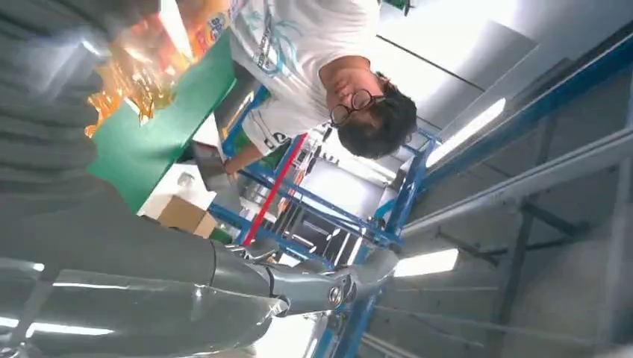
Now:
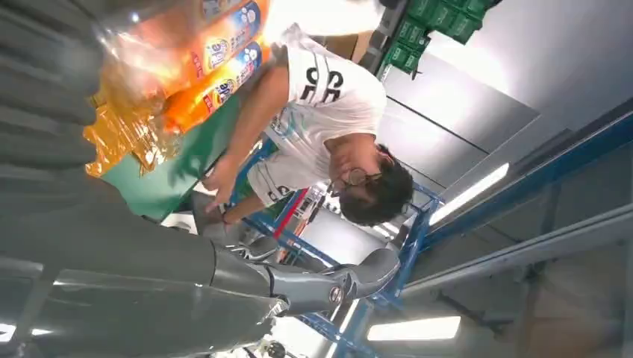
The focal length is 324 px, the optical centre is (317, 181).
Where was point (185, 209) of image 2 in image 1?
[188, 158]
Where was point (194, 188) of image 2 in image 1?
[193, 137]
